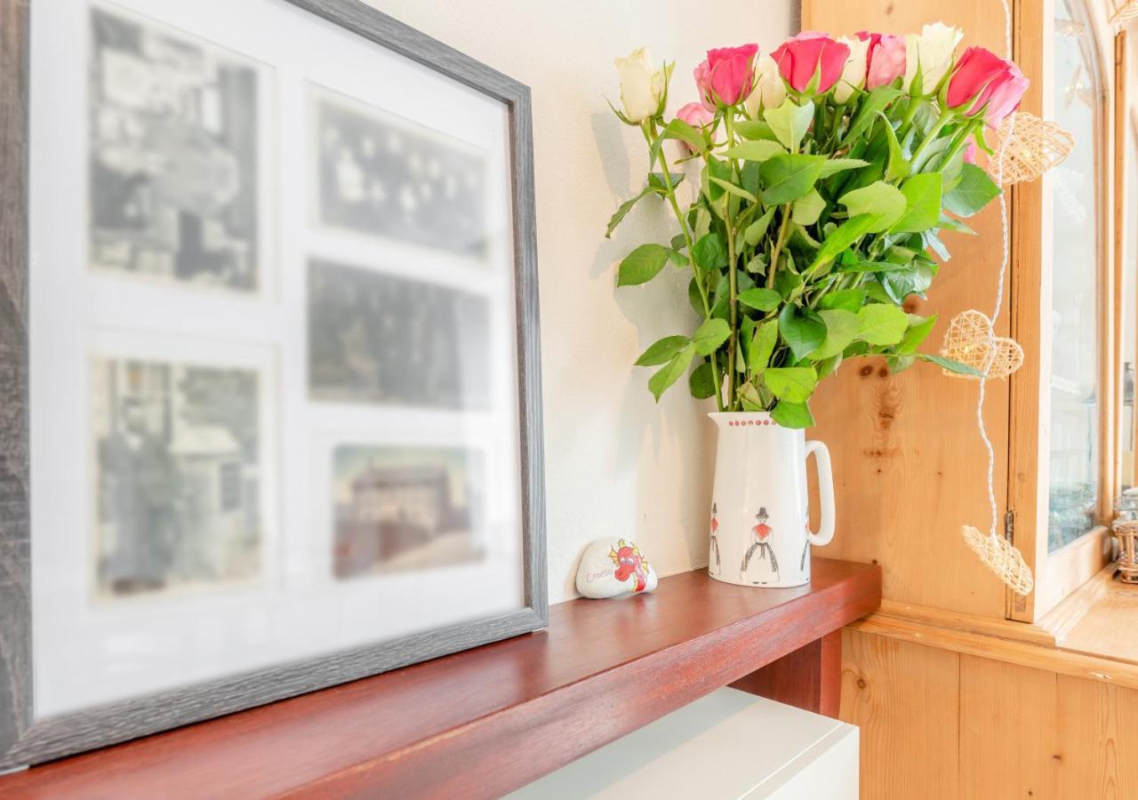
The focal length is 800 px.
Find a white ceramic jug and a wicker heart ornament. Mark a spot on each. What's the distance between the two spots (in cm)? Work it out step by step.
White ceramic jug: pixel (765, 500), depth ≈ 79.8 cm
Wicker heart ornament: pixel (980, 346), depth ≈ 83.7 cm
Offset across the image ≈ 28.4 cm
Depth offset = 83.7 - 79.8 = 3.9 cm
Total distance = √(offset across the image² + depth offset²) = √(28.4² + 3.9²) = 28.7 cm
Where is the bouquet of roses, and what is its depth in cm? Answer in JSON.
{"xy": [812, 204], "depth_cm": 71.3}
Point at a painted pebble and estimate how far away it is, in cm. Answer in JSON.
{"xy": [613, 571], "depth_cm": 75.8}
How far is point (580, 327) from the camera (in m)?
0.78
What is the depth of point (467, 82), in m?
0.65
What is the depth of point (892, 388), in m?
0.96
